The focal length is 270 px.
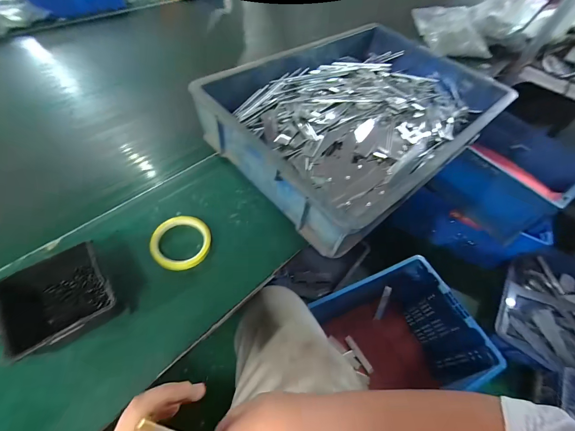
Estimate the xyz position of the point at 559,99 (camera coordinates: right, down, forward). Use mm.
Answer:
(1052, -449, 1053)

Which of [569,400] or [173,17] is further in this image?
[173,17]

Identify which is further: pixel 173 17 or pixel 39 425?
pixel 173 17

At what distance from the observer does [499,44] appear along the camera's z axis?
3.453ft

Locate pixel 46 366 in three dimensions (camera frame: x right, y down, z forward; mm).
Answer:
(-304, 190, 342)

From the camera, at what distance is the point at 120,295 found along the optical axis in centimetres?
39.8

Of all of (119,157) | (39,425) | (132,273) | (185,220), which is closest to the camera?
(39,425)

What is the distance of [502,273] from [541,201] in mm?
508

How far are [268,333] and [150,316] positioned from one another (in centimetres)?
23.9

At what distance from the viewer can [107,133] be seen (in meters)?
1.208

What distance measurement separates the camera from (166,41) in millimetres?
1200

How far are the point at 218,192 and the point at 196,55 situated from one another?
1092mm

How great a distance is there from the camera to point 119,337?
37.3 centimetres

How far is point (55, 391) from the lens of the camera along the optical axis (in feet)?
1.091

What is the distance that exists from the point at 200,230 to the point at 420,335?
985 mm

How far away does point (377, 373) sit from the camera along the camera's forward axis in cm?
114.3

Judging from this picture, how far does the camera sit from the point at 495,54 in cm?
107.2

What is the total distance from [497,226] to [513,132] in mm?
446

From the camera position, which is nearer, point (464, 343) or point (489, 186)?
point (464, 343)

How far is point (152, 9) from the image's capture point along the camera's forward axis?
1.110 metres

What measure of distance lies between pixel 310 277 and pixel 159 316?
2.921 feet

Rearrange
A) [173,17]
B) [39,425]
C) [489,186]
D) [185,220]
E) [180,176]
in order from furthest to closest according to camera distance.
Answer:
[173,17]
[489,186]
[180,176]
[185,220]
[39,425]

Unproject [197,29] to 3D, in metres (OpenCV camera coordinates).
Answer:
(-0.407, -0.840, 1.225)
